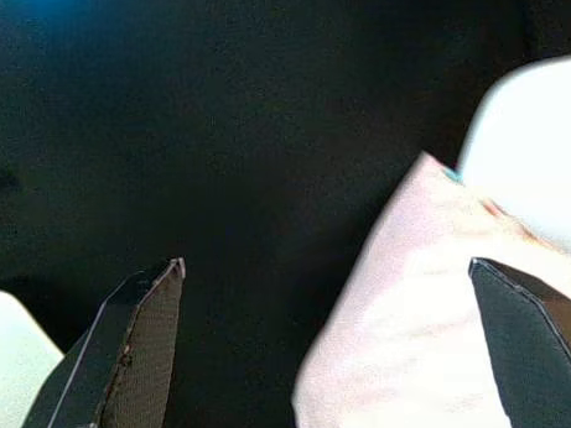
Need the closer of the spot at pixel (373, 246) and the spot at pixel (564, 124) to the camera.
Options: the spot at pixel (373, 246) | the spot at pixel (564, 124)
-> the spot at pixel (564, 124)
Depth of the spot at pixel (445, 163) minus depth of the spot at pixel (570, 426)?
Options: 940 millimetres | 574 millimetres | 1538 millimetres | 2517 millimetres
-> 574 millimetres
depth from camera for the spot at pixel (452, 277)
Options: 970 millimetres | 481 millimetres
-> 481 millimetres
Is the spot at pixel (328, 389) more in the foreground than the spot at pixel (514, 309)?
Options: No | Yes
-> No
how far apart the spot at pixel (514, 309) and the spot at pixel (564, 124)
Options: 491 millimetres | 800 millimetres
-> 491 millimetres
